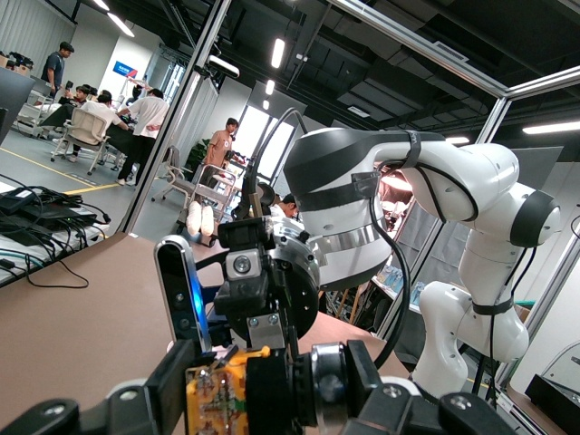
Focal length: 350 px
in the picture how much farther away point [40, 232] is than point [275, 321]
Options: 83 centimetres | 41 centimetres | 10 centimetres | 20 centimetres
83 centimetres

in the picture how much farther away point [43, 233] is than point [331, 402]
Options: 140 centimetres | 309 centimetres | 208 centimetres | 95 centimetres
95 centimetres

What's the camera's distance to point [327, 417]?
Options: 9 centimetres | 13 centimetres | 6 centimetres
13 centimetres

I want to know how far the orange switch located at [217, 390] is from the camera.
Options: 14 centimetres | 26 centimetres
14 centimetres

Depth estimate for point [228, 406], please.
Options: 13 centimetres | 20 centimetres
13 centimetres

